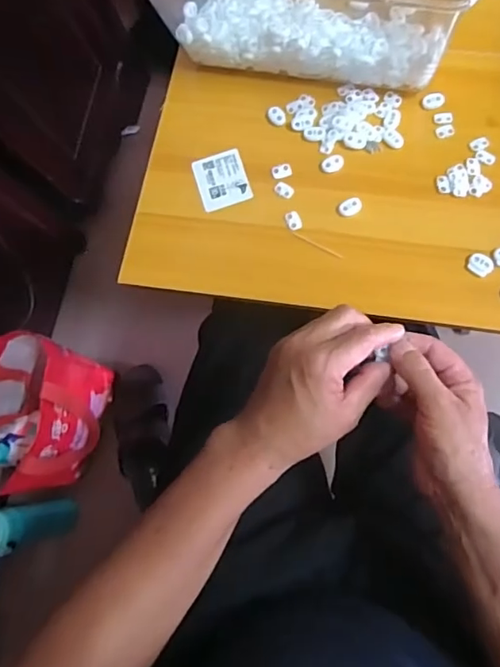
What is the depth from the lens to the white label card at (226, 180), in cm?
52.6
